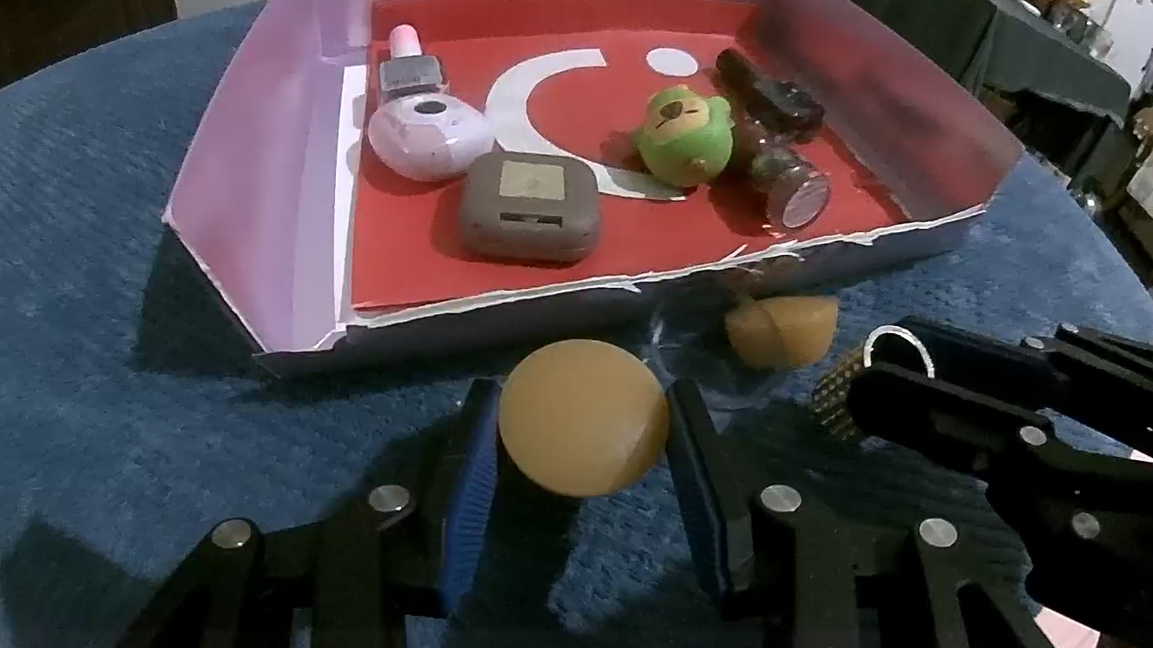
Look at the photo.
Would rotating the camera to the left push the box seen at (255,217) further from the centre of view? No.
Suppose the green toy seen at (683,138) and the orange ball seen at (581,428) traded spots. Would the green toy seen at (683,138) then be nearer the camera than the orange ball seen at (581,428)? Yes.
